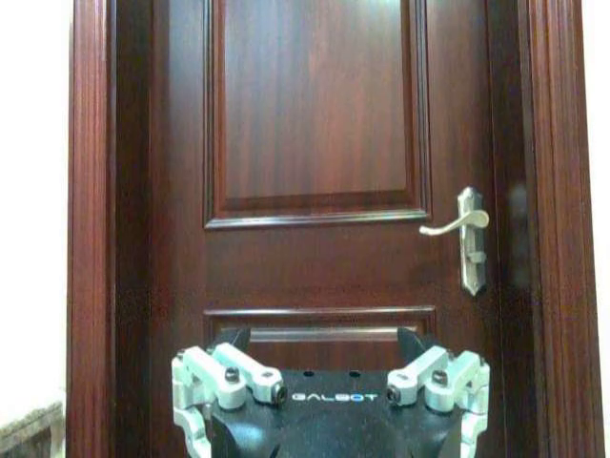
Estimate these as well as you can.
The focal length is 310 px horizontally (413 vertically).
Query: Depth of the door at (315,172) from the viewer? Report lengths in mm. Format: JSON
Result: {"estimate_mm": 619}
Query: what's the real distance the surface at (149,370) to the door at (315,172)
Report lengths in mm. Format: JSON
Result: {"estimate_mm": 453}
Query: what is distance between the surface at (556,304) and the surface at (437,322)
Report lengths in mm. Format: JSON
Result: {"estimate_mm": 183}
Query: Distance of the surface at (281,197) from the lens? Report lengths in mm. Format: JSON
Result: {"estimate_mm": 624}
